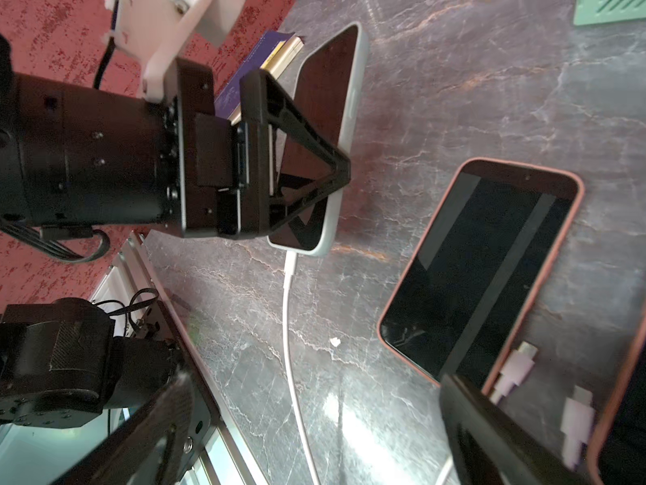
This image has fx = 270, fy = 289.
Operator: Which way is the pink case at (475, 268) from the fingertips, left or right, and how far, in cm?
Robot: right by 10.7
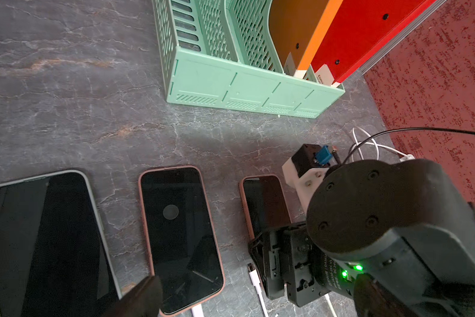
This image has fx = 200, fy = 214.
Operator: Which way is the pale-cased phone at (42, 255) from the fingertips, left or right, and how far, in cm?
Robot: left by 18.5
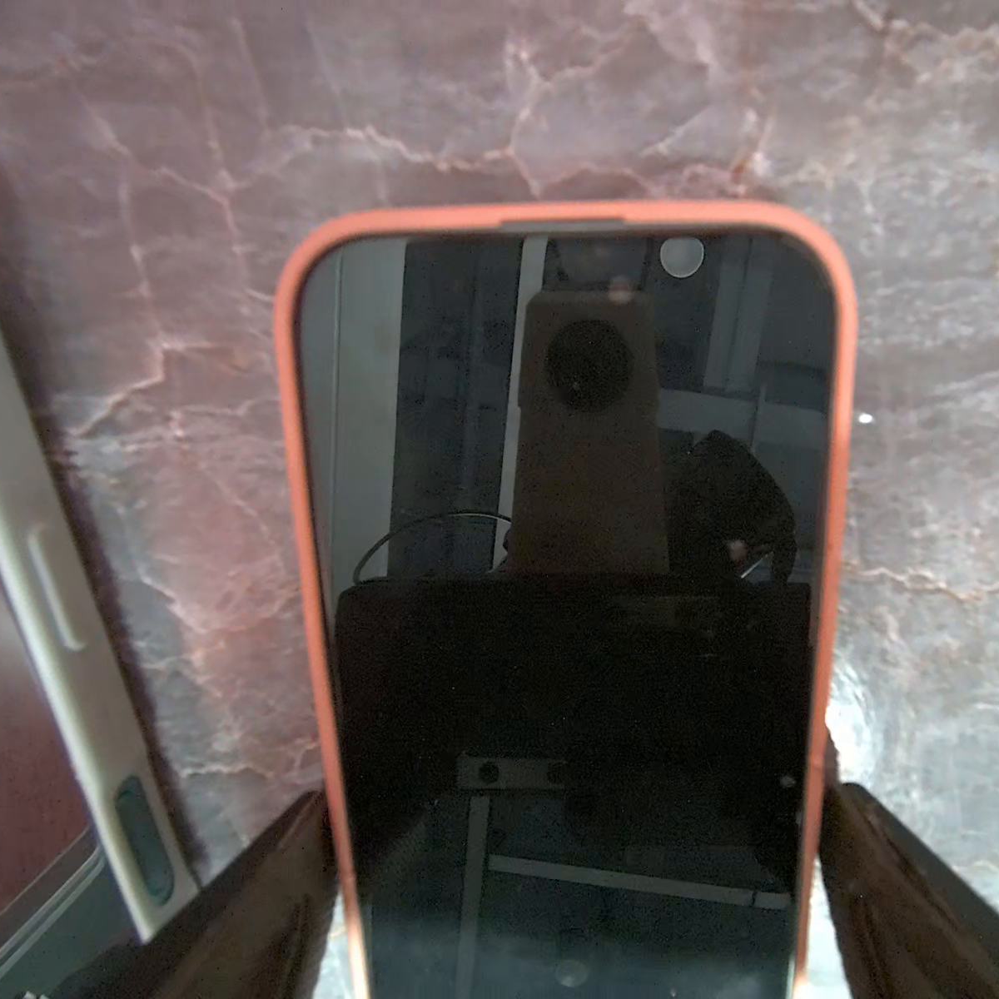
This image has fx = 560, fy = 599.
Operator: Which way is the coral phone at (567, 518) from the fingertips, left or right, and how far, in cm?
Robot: left by 0.2
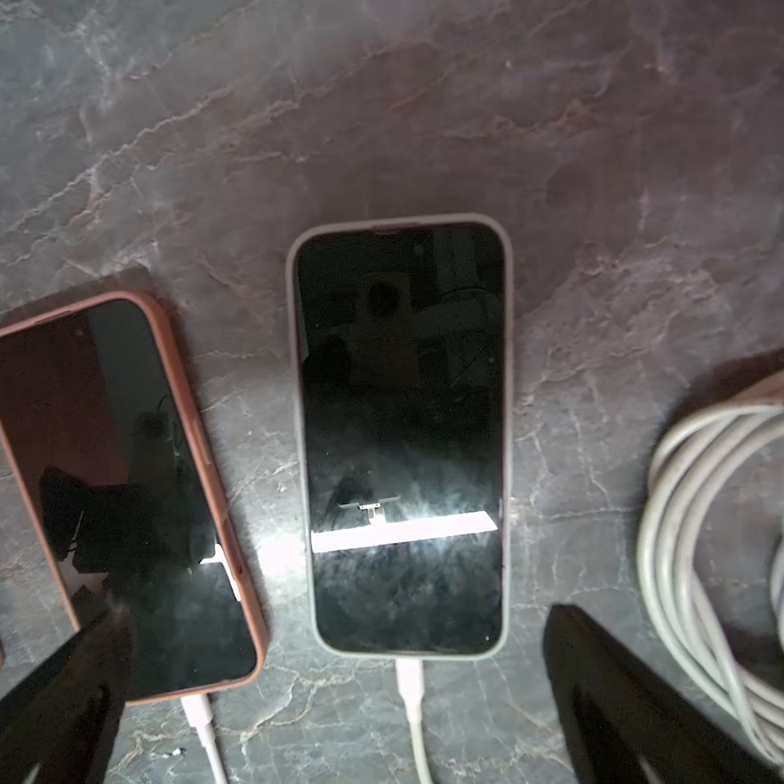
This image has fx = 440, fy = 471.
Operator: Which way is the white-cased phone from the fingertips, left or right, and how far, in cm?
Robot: right by 2.4
